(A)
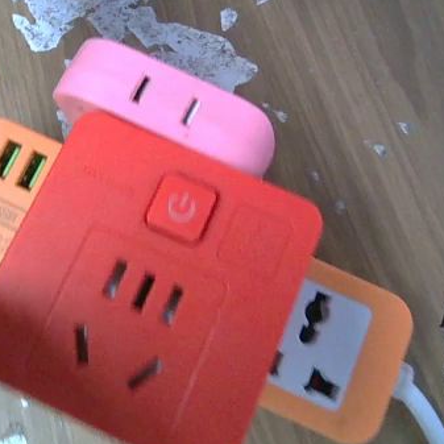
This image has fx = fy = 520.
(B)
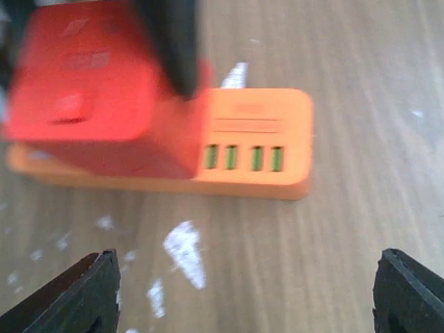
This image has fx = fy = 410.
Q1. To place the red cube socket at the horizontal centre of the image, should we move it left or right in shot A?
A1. right

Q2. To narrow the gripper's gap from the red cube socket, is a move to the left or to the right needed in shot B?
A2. left

